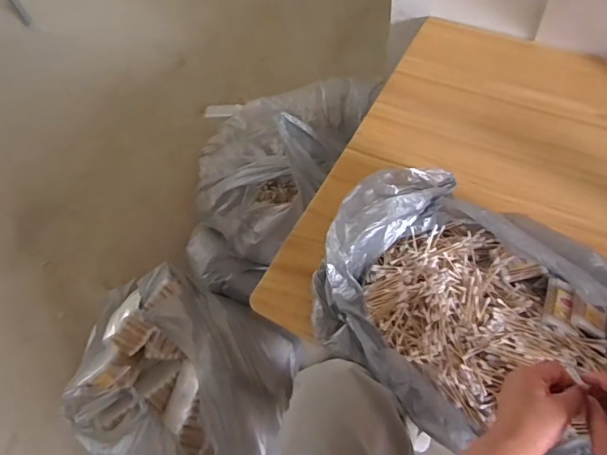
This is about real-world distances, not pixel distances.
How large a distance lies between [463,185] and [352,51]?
1.192 meters

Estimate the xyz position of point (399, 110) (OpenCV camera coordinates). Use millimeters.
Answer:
(188, -230, 884)

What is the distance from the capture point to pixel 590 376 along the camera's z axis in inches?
19.33

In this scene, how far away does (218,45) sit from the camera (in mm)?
1846

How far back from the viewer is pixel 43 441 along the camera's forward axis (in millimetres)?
1181

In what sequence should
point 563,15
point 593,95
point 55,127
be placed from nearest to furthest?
point 593,95
point 563,15
point 55,127

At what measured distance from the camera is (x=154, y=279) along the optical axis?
1.022 meters

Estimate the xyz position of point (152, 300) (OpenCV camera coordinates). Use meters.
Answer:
(-0.316, 0.151, 0.979)

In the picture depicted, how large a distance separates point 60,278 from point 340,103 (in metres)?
0.954

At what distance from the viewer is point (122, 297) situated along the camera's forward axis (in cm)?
109.3

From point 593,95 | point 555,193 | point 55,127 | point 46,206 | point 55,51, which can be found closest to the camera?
point 555,193

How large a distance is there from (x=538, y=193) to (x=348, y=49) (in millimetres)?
1258

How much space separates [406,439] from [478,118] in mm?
589

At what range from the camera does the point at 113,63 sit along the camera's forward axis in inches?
72.38

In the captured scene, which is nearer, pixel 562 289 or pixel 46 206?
pixel 562 289

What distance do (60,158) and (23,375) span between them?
0.728m

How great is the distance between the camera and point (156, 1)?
195.1 cm

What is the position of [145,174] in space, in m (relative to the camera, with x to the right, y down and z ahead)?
(-0.536, -0.182, 1.562)

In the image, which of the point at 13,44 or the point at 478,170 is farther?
the point at 13,44

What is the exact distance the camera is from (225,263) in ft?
3.724

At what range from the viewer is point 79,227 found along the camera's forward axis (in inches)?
56.14

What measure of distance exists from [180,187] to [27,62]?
97.0 centimetres
